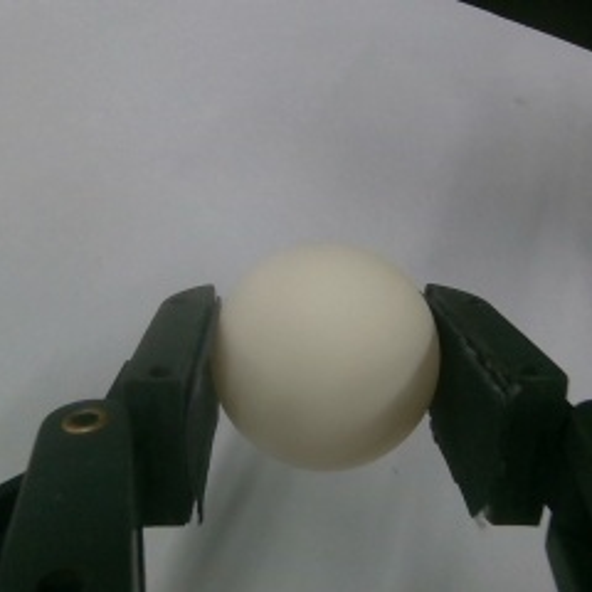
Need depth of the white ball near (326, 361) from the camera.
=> Approximately 7.1cm.
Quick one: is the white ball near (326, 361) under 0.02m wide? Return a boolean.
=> false
